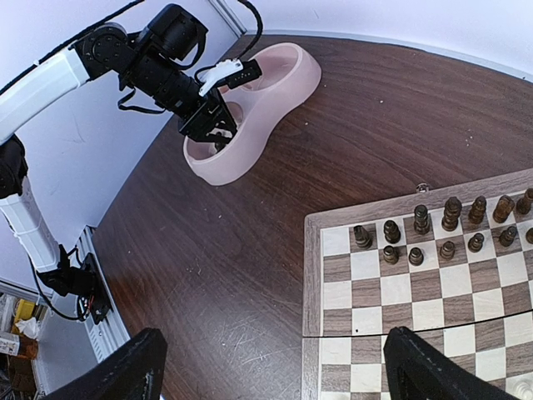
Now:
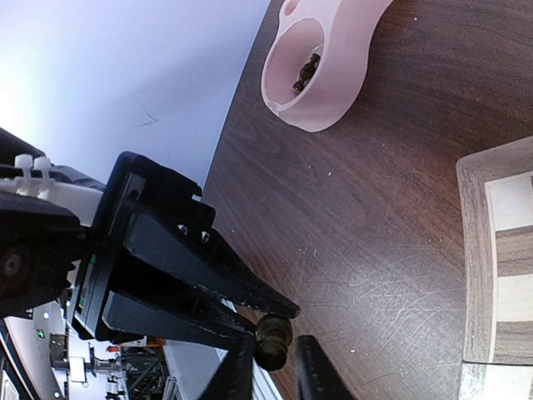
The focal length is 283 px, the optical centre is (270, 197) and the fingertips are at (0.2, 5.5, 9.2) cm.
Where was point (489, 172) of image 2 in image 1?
[324, 223]
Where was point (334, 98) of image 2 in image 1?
[235, 165]
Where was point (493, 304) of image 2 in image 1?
[321, 299]
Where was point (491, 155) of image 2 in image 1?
[327, 214]
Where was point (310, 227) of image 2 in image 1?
[198, 252]
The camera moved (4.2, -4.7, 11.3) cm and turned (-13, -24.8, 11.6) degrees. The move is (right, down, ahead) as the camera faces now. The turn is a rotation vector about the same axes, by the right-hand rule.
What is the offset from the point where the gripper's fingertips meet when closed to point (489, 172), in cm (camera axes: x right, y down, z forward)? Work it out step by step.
Same point in image 1: (324, 223)
Lens distortion: too large to triangulate
Depth by eye ≈ 14.9 cm
Right of the camera ≈ 14.6 cm
Down from the camera ≈ -1.7 cm
From the fingertips = (right, down, depth) - fingertips = (14.6, -1.7, 14.9) - (0.2, 5.5, 9.2) = (14.4, -7.2, 5.7) cm
Would the fingertips close on that exact spot? no
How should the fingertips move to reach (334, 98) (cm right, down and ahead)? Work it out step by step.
Same point in image 1: (235, 165)
Lens distortion: too large to triangulate
Depth by eye ≈ 29.3 cm
Right of the camera ≈ 7.0 cm
Down from the camera ≈ -10.9 cm
From the fingertips = (right, down, depth) - fingertips = (7.0, -10.9, 29.3) - (0.2, 5.5, 9.2) = (6.8, -16.4, 20.1) cm
Would the fingertips close on that exact spot? no
